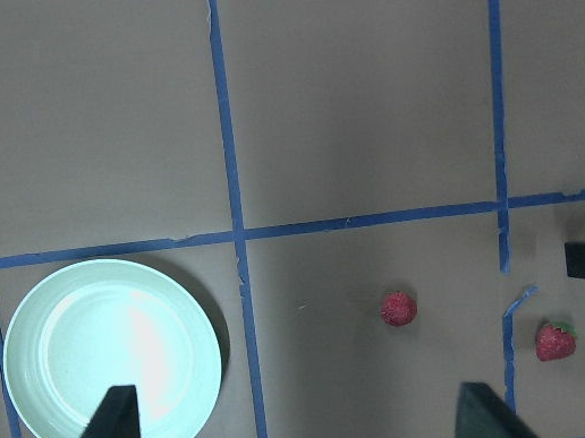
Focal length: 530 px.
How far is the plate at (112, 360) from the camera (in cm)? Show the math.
Physical span ≈ 19.8 cm
Edges: (5, 337), (219, 381)
Apparent span = √((219 − 5)² + (381 − 337)²) = 218 px
Distance = focal length × physical span ÷ apparent span = 530 × 19.8 ÷ 218 = 48.1 cm
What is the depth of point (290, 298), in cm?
49.2
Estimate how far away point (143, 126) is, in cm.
47.1
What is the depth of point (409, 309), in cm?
46.4
